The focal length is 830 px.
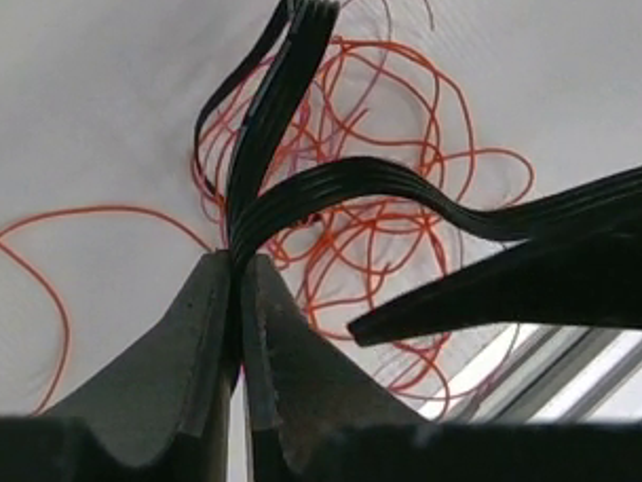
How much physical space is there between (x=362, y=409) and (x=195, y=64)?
320 mm

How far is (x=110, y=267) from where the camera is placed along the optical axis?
1.239 feet

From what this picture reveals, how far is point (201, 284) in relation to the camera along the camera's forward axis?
0.411 feet

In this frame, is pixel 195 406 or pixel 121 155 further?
pixel 121 155

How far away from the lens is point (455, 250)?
0.408 metres

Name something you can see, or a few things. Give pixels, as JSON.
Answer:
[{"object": "flat black cable", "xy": [284, 79]}]

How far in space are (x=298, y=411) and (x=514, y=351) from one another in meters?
0.354

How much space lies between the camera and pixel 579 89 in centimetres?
41.6

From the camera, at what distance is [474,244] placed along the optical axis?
0.409 meters

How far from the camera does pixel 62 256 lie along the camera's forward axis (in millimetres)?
373

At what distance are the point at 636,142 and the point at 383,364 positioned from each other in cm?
16.8

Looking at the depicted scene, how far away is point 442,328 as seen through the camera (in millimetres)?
138

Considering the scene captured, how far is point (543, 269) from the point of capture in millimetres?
118

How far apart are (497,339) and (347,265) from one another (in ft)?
0.275

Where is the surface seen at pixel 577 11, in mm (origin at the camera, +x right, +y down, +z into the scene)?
(127, -114, 414)

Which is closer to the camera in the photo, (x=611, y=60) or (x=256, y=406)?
(x=256, y=406)

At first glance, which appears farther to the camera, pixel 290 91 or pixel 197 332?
pixel 290 91

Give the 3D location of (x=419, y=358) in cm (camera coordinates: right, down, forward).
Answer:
(4.6, 5.5, 40.8)
